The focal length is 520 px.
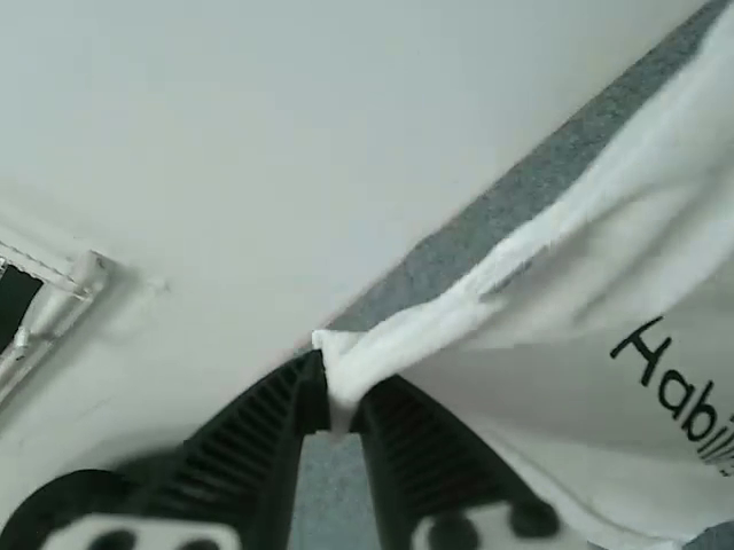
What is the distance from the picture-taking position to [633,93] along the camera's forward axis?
50.5cm

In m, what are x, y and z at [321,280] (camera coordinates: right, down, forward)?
(-0.051, 0.004, 0.610)

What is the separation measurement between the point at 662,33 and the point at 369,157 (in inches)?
12.10

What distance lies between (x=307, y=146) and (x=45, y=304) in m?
0.316

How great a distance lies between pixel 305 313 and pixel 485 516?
1.853ft

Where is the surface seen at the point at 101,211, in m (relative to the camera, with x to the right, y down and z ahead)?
(-0.255, -0.063, 0.503)

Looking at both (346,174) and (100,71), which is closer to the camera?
(100,71)

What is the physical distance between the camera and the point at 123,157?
18.66 inches

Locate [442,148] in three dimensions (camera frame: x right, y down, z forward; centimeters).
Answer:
(8.0, -13.3, 53.7)

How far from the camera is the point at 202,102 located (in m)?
0.459

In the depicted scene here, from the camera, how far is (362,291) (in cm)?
63.1

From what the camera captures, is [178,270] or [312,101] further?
[178,270]

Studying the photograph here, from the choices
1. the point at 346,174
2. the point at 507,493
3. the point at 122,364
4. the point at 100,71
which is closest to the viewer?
the point at 507,493

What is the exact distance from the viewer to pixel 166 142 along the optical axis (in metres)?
0.474

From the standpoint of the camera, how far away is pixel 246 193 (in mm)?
522

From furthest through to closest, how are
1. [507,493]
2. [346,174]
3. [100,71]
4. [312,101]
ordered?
[346,174]
[312,101]
[100,71]
[507,493]

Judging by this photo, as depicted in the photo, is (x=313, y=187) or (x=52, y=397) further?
(x=52, y=397)

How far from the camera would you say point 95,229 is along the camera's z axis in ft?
1.683

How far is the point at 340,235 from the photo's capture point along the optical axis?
0.578 meters

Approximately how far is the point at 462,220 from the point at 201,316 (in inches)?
12.68

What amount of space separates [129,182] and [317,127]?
0.607 ft

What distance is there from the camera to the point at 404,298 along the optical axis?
22.65 inches

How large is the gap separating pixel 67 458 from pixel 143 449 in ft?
0.332
